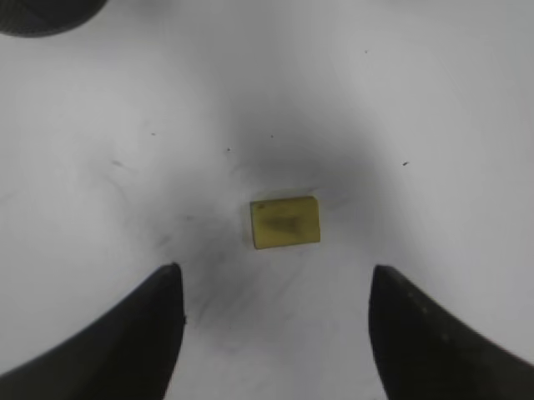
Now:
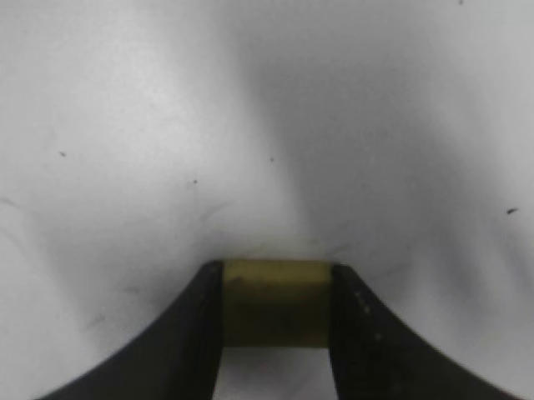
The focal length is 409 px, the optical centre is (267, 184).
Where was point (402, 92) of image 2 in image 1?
[340, 97]
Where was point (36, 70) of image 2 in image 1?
[141, 87]
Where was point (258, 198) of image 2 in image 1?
[264, 159]
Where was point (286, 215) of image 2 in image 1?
[280, 169]
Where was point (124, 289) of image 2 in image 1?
[184, 218]
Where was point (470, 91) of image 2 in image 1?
[375, 97]
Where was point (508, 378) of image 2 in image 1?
[416, 271]
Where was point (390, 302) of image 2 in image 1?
[343, 222]
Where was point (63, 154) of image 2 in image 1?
[153, 134]
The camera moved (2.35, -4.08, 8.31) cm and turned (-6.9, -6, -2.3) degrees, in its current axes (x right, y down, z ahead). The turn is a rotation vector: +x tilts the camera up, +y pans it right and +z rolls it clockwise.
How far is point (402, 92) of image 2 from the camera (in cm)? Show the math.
Same point in image 1: (340, 97)
Lens distortion: small
With the camera's turn undone = (340, 97) rotated by (6.9, 6, 2.3) degrees = (393, 45)
Disparity in y = 45 - 92 = -47 px
Pixels from centre = 45 - 184 = -139 px
Depth = (focal length * move down - pixels from centre * move ahead) / disparity = (409 * (-4.08) - (-139) * 8.31) / (-47) = (-1668.72 - (-1155.09)) / (-47) = -513.63 / (-47) = 10.9 cm
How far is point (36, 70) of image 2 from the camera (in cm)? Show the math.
Same point in image 1: (141, 87)
Lens distortion: small
With the camera's turn undone = (141, 87) rotated by (6.9, 6, 2.3) degrees = (188, 32)
Disparity in x = 188 - 36 = 152 px
Pixels from centre = 188 - 267 = -79 px
Depth = (focal length * move right - pixels from centre * move ahead) / disparity = (409 * 2.35 - (-79) * 8.31) / 152 = (961.15 - (-656.49)) / 152 = 1617.64 / 152 = 10.6 cm
